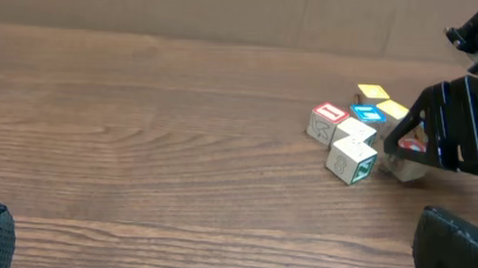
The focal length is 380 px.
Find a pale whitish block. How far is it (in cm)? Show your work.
Position in the image: (352, 156)
Opposite edges: (331, 147), (368, 172)
Apparent size = sqrt((368 - 331)**2 + (172 - 147)**2) = 45 px
Actual size ~ 4.1 cm
Distance from the camera = focal length * actual size / apparent size = 380 * 4.1 / 45 = 34.6 cm
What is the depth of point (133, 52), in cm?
55.9
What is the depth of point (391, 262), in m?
0.288
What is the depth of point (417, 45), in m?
0.629
